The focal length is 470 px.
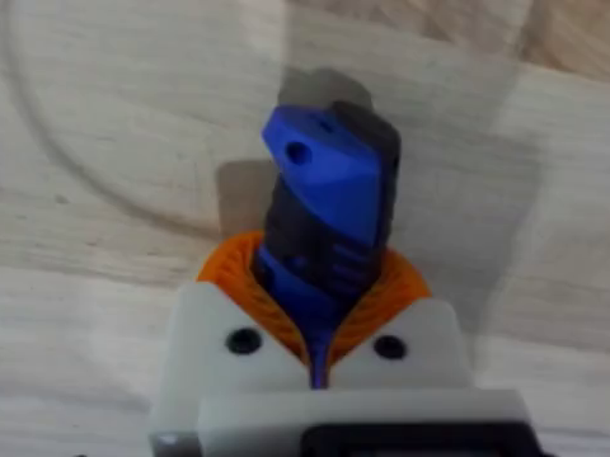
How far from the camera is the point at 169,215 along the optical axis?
0.625ft

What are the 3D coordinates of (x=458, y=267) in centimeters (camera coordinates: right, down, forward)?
(7.0, 1.8, 21.4)

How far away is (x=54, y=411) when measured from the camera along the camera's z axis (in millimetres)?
279

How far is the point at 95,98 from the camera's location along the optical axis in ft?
0.52

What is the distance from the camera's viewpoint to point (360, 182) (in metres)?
0.15

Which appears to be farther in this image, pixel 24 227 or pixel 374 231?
pixel 24 227

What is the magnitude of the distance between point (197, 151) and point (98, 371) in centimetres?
15.4

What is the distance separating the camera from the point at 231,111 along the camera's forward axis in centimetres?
16.3

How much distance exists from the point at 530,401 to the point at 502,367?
0.146 feet

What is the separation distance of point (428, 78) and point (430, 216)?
0.06m

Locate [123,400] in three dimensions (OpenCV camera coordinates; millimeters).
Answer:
(-106, 101, 273)

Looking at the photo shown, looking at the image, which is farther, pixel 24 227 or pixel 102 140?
pixel 24 227

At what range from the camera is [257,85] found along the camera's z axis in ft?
0.52

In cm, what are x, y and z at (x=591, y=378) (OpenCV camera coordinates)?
(16.8, 8.8, 27.3)

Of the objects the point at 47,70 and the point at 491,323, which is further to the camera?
the point at 491,323

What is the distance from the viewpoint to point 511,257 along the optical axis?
21.1 cm

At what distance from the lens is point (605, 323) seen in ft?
0.79

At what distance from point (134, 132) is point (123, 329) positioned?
0.11 metres

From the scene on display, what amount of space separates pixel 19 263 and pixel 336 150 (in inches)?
5.96

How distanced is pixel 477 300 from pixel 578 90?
10.7 cm

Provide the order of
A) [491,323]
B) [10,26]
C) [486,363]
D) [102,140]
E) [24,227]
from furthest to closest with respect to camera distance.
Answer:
[486,363] > [491,323] > [24,227] > [102,140] > [10,26]

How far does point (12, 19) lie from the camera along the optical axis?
0.14 metres

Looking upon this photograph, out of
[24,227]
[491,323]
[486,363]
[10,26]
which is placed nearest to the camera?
[10,26]
